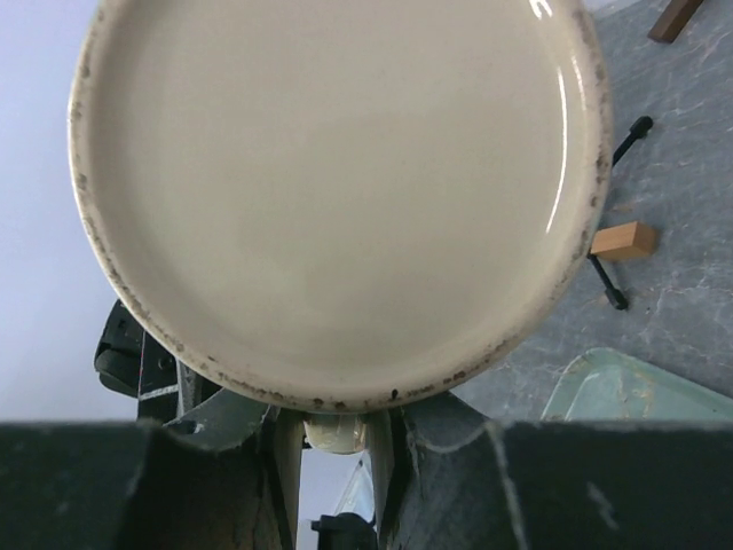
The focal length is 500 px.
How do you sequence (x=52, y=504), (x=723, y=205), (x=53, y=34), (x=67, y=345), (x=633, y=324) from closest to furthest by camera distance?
1. (x=52, y=504)
2. (x=723, y=205)
3. (x=633, y=324)
4. (x=53, y=34)
5. (x=67, y=345)

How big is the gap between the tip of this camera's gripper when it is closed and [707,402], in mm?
332

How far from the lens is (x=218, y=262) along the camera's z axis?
6.9cm

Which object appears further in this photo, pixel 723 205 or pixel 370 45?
pixel 723 205

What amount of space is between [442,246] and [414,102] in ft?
0.066

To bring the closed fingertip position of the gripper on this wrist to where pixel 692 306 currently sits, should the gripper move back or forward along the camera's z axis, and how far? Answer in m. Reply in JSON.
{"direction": "forward", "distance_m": 0.256}

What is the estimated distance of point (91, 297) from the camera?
704 millimetres

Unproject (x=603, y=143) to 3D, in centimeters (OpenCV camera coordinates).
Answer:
(3.2, -1.8, 6.8)

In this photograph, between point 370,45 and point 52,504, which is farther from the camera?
point 370,45

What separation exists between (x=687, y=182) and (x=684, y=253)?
7.3 cm

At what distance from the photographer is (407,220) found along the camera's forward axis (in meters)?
0.070

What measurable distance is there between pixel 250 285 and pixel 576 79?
0.053 meters

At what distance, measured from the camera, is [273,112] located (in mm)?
67

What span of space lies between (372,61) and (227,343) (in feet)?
0.144

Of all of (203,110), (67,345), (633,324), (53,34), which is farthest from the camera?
(67,345)

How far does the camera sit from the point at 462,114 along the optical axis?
6.8cm

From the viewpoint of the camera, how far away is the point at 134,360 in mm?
288

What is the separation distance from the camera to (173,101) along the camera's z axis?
6.6 cm

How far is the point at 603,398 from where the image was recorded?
44.4 centimetres

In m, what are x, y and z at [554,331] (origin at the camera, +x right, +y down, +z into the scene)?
(0.202, 0.061, 0.542)

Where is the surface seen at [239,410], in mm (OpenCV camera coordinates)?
(-21, 23, 82)

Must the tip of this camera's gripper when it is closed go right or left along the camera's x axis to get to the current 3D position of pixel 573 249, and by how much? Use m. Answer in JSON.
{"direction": "right", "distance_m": 0.038}

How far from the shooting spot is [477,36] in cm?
6.7

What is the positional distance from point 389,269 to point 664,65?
24.22 inches

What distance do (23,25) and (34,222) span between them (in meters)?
0.261

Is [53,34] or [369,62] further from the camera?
[53,34]

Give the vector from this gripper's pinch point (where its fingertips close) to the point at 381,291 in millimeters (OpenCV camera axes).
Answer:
(11, -15, -78)
